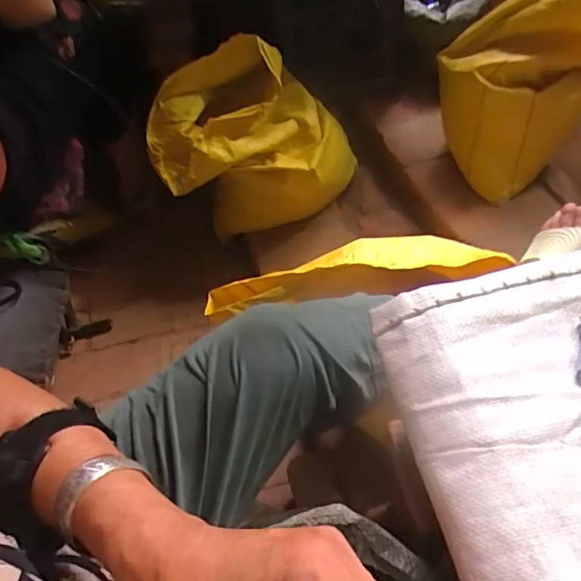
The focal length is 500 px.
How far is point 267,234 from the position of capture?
3.649 feet

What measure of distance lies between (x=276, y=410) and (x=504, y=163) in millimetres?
793

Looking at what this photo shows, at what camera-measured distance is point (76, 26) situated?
91.5 cm

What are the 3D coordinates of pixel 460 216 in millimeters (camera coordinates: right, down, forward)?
(362, -157, 1066)

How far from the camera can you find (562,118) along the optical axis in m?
0.925

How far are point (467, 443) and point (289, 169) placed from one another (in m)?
0.741

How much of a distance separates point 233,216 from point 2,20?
50.9 centimetres

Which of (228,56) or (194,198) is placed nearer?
(228,56)

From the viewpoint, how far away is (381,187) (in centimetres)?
109.9

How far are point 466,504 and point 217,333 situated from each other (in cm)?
25.5

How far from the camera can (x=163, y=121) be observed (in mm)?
953

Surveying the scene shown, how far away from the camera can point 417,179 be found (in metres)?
1.069

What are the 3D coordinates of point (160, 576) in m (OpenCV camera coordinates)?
(-0.054, 0.120, 0.210)

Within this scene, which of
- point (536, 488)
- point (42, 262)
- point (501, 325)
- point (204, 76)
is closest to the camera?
point (536, 488)

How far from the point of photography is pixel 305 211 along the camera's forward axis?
1.015 metres

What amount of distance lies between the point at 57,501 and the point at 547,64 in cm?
102.7

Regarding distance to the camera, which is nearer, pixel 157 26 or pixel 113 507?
pixel 113 507

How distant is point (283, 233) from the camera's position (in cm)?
112.8

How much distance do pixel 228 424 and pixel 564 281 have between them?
26.6 cm

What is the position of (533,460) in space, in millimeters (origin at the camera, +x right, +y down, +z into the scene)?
(121, 84, 249)

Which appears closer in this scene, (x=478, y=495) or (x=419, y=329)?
(x=478, y=495)

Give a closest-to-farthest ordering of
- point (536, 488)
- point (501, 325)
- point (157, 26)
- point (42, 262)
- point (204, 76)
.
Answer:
point (536, 488) → point (501, 325) → point (42, 262) → point (204, 76) → point (157, 26)

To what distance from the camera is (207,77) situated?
2.988ft
